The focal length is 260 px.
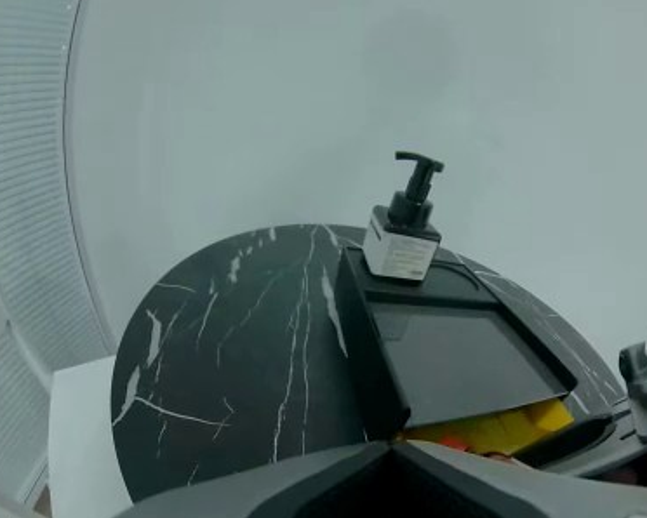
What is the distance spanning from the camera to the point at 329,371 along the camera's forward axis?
0.263 m

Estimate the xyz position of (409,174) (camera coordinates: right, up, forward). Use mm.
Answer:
(239, 252, 731)

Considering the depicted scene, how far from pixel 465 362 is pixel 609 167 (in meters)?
0.985

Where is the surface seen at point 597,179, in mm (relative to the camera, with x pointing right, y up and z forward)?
(884, 324, 583)

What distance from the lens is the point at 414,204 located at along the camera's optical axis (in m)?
0.272

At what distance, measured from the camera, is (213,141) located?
80.3cm

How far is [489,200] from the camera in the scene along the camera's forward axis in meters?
0.710

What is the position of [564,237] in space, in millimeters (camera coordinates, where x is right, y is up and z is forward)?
(817, 114, 676)

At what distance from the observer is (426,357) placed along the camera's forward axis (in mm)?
210

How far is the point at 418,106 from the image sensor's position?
67.1 cm

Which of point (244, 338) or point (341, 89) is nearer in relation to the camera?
point (244, 338)

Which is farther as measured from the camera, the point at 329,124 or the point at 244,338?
the point at 329,124

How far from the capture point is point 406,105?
0.677m

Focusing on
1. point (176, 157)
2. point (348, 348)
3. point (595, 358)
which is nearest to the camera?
point (348, 348)

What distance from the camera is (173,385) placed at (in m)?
0.228

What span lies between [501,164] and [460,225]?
0.230 metres

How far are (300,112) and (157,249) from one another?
66.5cm

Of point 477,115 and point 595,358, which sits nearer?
point 595,358

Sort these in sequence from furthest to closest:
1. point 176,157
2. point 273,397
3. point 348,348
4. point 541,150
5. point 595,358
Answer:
point 176,157 > point 541,150 > point 595,358 > point 348,348 > point 273,397

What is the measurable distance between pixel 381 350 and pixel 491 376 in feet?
0.386

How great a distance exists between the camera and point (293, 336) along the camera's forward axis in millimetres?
308

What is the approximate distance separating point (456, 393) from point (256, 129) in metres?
0.832

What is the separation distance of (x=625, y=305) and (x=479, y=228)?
0.854 m
